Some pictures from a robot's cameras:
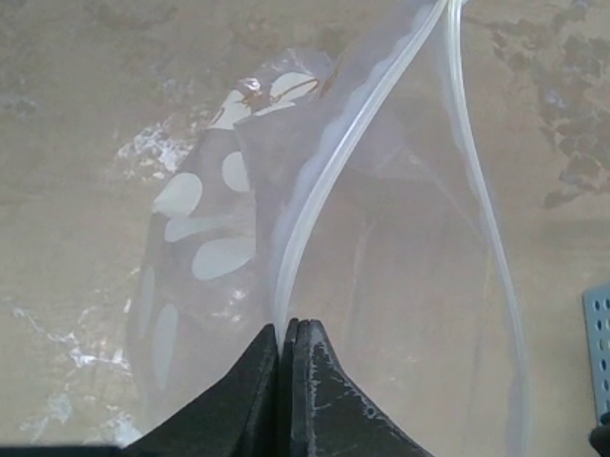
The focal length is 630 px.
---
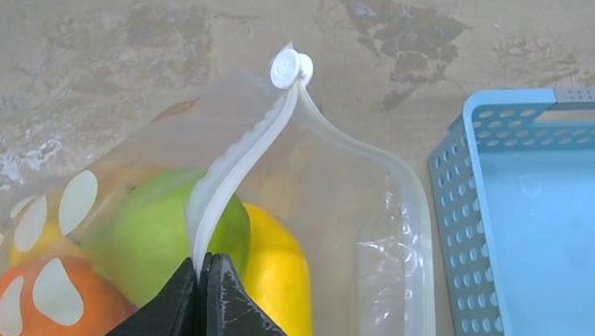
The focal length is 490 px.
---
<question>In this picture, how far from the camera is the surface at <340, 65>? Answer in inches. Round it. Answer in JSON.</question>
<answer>{"answer_in": 17}</answer>
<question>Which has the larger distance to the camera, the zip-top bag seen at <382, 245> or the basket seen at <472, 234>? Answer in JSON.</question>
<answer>{"answer": "zip-top bag"}</answer>
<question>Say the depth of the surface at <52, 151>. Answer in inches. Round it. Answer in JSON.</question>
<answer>{"answer_in": 14}</answer>
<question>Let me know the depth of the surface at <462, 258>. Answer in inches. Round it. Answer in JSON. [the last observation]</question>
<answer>{"answer_in": 14}</answer>
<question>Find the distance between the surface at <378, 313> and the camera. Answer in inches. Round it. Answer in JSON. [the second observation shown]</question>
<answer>{"answer_in": 14}</answer>
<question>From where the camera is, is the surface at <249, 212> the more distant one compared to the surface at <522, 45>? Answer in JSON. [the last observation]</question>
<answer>{"answer": false}</answer>
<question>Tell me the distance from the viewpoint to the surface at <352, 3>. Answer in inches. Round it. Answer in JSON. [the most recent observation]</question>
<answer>{"answer_in": 18}</answer>
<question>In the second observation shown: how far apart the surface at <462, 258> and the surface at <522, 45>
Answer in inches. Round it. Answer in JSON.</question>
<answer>{"answer_in": 9}</answer>
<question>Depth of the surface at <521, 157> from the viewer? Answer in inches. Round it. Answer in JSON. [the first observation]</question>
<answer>{"answer_in": 20}</answer>
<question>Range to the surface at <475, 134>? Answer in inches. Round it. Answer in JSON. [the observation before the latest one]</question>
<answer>{"answer_in": 20}</answer>
